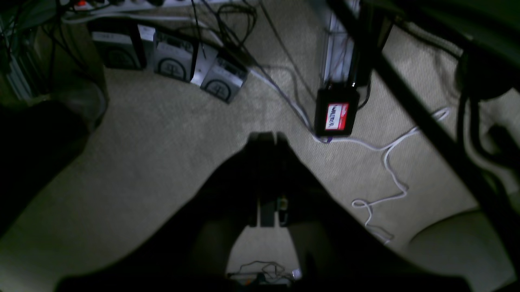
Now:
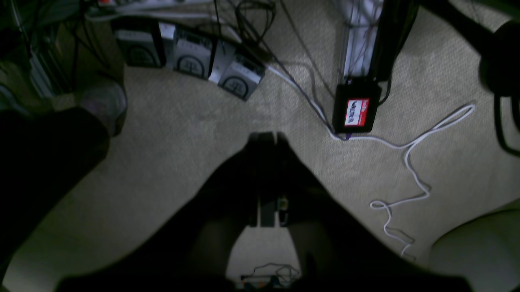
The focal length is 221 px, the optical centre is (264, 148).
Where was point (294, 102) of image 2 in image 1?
[277, 105]
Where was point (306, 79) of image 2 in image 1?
[288, 82]
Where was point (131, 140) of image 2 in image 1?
[113, 141]
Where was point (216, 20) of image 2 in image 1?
[195, 23]
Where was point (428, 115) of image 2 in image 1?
[406, 119]
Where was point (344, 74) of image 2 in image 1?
[325, 79]
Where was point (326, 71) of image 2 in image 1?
[307, 76]
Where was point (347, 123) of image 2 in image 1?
[327, 127]
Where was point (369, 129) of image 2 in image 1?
[349, 133]
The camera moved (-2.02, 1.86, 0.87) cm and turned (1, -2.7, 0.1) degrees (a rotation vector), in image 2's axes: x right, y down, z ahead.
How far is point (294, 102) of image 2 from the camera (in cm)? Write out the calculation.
Same point in image 1: (277, 105)
Lens distortion: small
Corrected for the turn = (277, 105) rotated by (-1, 2.7, -0.1) degrees = (287, 109)
Parallax in x = 287 − 294 = -7 px, too small to triangulate
Depth by eye ≈ 64.8 cm
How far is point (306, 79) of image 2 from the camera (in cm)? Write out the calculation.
Same point in image 1: (288, 82)
Lens distortion: small
Corrected for the turn = (288, 82) rotated by (-1, 2.7, -0.1) degrees = (298, 86)
Parallax in x = 298 − 306 = -8 px, too small to triangulate
Depth by eye ≈ 60.1 cm
